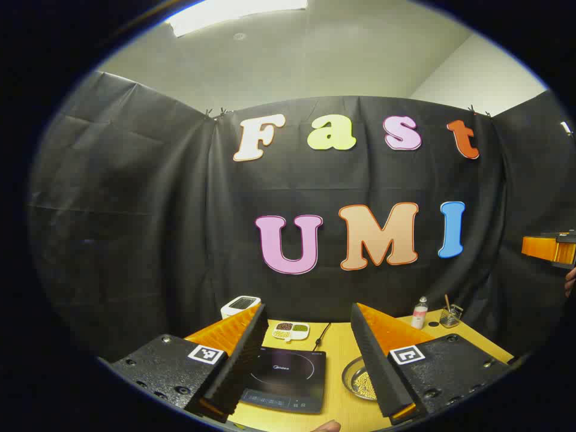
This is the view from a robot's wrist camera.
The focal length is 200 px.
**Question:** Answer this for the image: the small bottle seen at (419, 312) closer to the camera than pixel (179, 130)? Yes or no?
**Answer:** Yes.

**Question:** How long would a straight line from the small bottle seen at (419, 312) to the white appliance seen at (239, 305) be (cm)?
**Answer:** About 77.4 centimeters.

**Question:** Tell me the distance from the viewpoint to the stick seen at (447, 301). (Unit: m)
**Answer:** About 0.564 meters.

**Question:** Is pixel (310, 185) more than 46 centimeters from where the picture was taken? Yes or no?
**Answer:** Yes.

